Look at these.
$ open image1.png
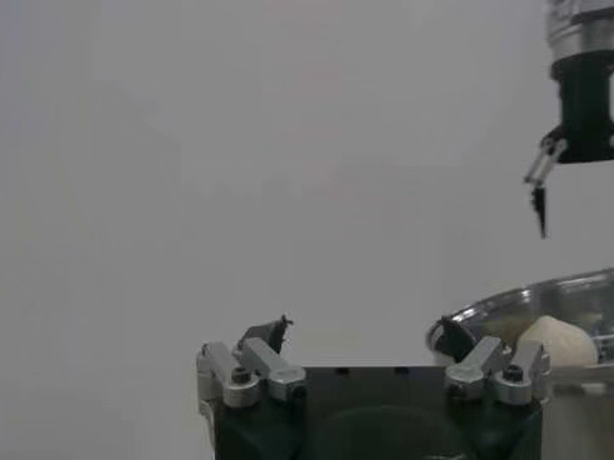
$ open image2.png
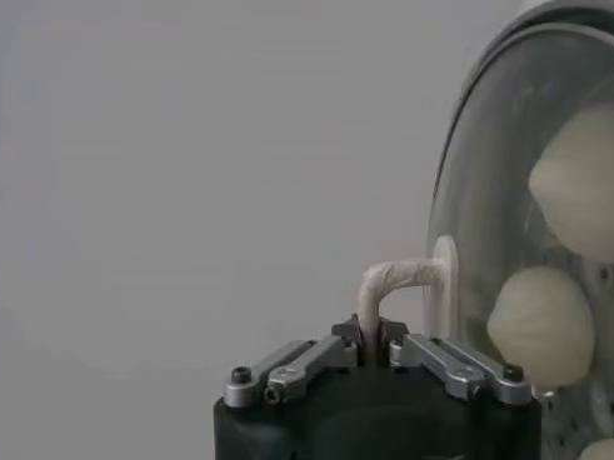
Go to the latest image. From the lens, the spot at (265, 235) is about 0.504 m away.
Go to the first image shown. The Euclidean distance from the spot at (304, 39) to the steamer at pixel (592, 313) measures 0.533 m.
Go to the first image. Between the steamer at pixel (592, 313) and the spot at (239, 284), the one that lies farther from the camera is the spot at (239, 284).
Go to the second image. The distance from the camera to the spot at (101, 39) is 0.527 m.
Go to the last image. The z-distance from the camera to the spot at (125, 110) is 0.518 m.
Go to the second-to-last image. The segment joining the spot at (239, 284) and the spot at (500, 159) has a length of 0.465 m.
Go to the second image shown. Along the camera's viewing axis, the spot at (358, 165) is 0.510 m out.
